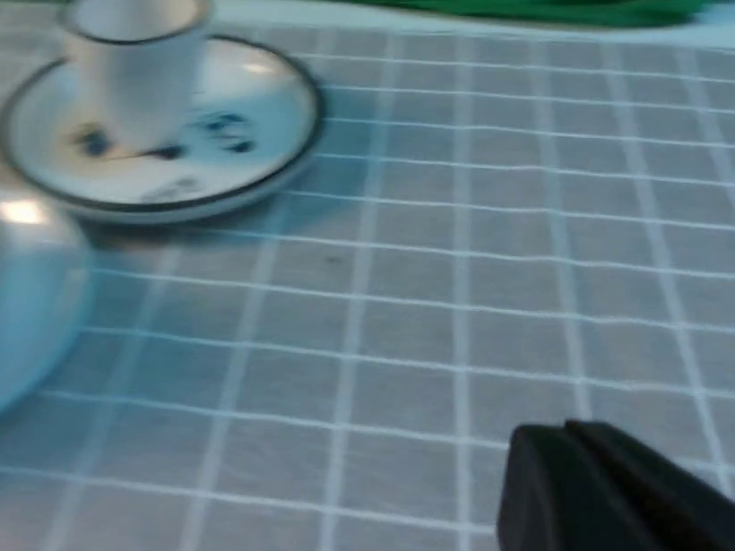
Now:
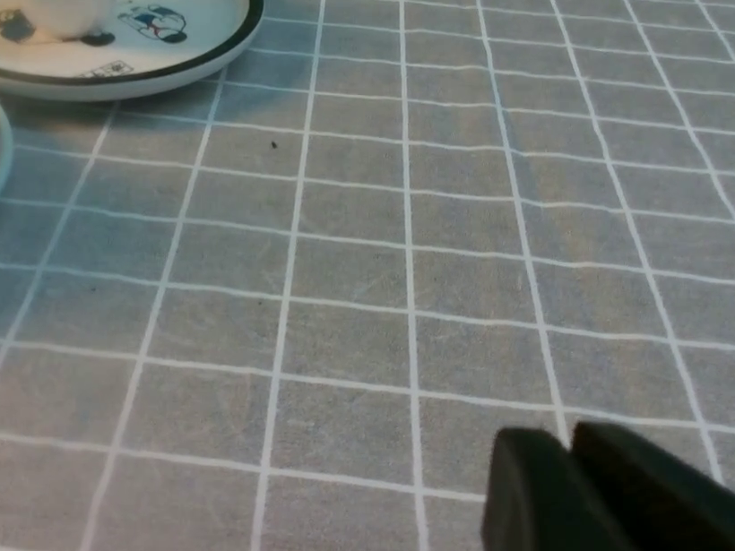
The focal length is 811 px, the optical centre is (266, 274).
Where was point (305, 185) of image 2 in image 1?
[364, 303]
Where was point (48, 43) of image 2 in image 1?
[125, 158]
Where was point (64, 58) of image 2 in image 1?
[139, 174]
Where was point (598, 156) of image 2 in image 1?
[655, 264]
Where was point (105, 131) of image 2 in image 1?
[175, 249]
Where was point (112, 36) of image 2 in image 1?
[185, 148]
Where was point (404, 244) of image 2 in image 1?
[458, 365]
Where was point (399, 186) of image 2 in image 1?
[454, 302]
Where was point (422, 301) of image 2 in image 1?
[474, 428]
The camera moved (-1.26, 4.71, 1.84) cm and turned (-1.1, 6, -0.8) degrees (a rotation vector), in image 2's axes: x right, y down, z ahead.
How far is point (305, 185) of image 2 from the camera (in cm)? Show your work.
Match in image 1: (364, 303)
Lens distortion: small
Without the rotation = (364, 303) rotated by (1.1, -6, 0.8) degrees = (278, 288)
Disparity in y = 288 − 185 = 103 px
Pixels from centre = 288 − 274 = 14 px
Depth = (focal length × move down − pixels from centre × move ahead) ÷ disparity = (811 × 4.71 − 14 × 1.84) ÷ 103 = (3819.81 − 25.76) ÷ 103 = 3794.05 ÷ 103 = 36.8 cm
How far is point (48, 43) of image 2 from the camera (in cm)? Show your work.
Match in image 1: (125, 158)
Lens distortion: small
Without the rotation = (125, 158) rotated by (1.1, -6, 0.8) degrees = (37, 136)
Disparity in y = 136 − 43 = 93 px
Pixels from centre = 136 − 274 = -138 px
Depth = (focal length × move down − pixels from centre × move ahead) ÷ disparity = (811 × 4.71 − (-138) × 1.84) ÷ 93 = (3819.81 − (-253.92)) ÷ 93 = 4073.73 ÷ 93 = 43.8 cm
